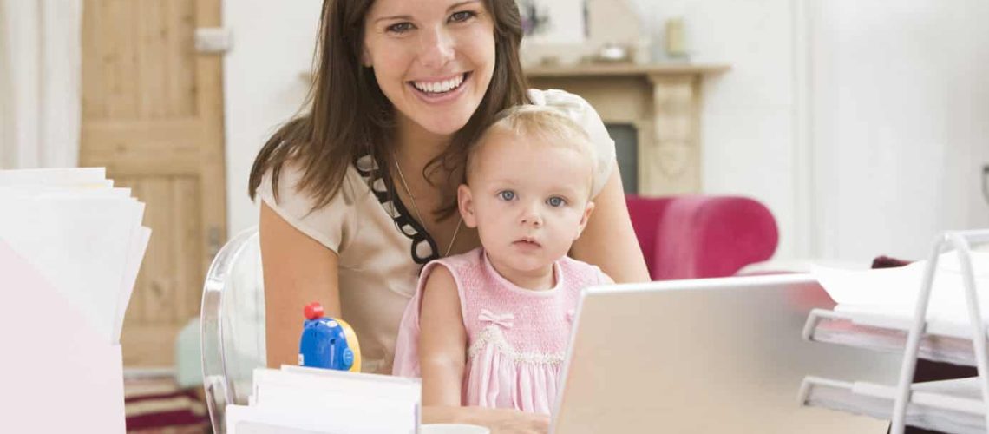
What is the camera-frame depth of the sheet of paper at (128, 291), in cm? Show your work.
Opposite edges: (145, 226), (112, 341)
Real span across the view ≈ 8.9 cm
Span in pixels = √((145 - 112)² + (341 - 226)²) = 120 px
Focal length ≈ 2250 px
Distance = focal length × real span / span in pixels = 2250 × 8.9 / 120 = 166.9 cm
